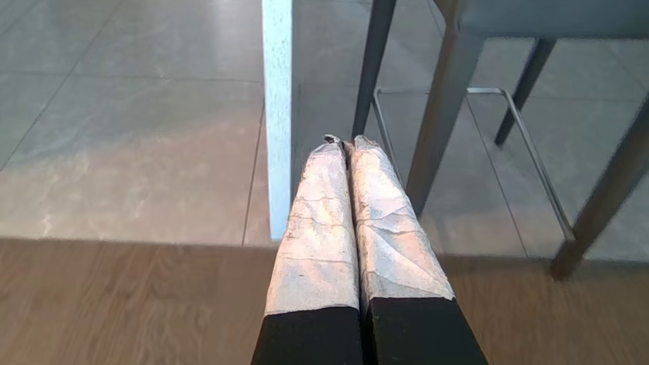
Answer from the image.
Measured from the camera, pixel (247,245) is 0.912 m away.
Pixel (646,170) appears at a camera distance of 0.698 m.
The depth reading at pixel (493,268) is 0.922 m.
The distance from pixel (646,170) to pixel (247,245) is 0.704 m.
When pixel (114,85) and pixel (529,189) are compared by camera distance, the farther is pixel (114,85).
